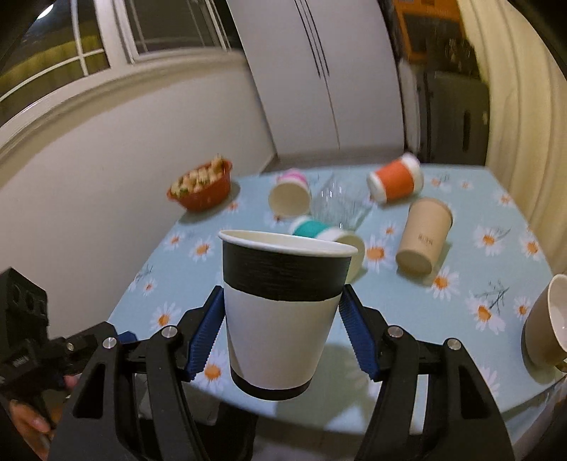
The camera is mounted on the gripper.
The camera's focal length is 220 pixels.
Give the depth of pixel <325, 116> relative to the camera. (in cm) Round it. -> I'd say 139cm.
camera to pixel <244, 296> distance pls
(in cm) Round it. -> Maybe 9cm.
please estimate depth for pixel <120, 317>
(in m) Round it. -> Maybe 0.32m.
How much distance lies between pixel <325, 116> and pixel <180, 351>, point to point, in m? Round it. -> Close to 1.65m.
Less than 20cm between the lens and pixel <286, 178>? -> No.
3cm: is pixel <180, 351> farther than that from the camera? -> Yes.
